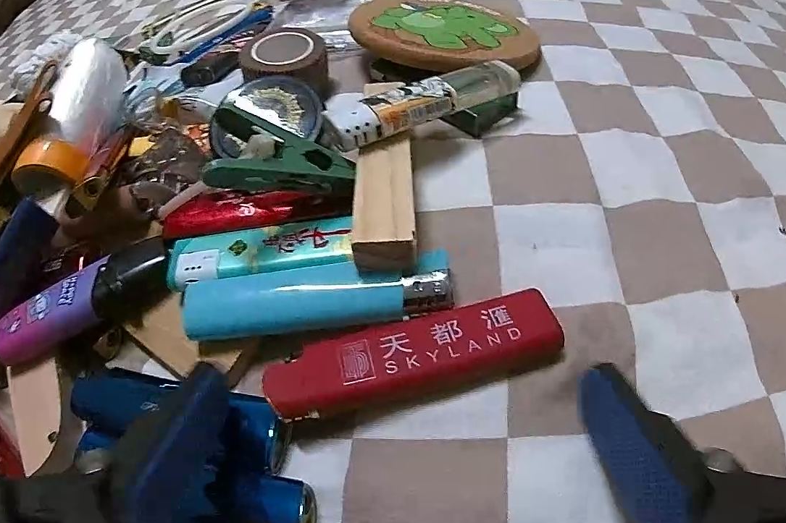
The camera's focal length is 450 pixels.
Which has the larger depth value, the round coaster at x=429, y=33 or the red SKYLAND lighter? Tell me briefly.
The round coaster is further away.
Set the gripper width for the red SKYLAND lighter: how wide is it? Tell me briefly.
I'd estimate 1.9 cm.
